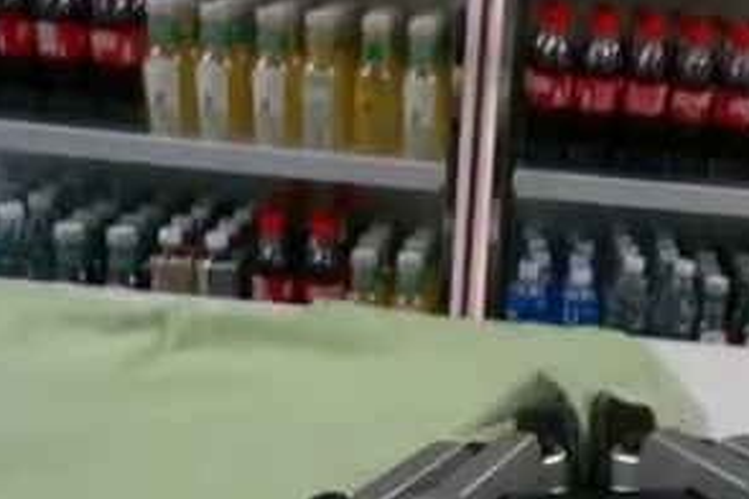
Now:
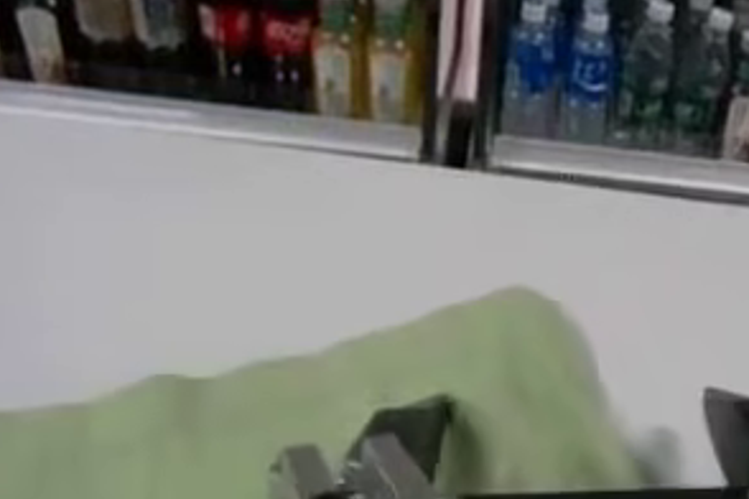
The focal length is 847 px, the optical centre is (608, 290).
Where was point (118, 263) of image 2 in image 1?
[275, 356]
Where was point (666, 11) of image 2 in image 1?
[639, 264]
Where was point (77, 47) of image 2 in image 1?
hidden
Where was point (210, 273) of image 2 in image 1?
[329, 361]
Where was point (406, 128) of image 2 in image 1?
hidden
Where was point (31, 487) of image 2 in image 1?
[248, 440]
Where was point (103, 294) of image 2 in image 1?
[269, 368]
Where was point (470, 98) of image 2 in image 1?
hidden
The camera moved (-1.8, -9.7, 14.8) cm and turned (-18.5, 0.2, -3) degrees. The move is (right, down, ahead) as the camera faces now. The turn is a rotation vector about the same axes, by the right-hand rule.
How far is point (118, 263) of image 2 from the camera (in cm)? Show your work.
Same point in image 1: (275, 356)
Lens distortion: small
Without the rotation = (275, 356) rotated by (18.5, -0.2, 3) degrees = (265, 60)
Disparity in y = 60 - 263 = -203 px
Pixels from centre = 60 - 290 = -230 px
Depth = (focal length * move down - pixels from centre * move ahead) / disparity = (847 * (-9.7) - (-230) * 14.8) / (-203) = (-8215.9 - (-3404)) / (-203) = -4811.9 / (-203) = 23.7 cm
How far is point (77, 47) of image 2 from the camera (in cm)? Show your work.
Same point in image 1: hidden, so can't triangulate
Depth by eye: about 108.7 cm
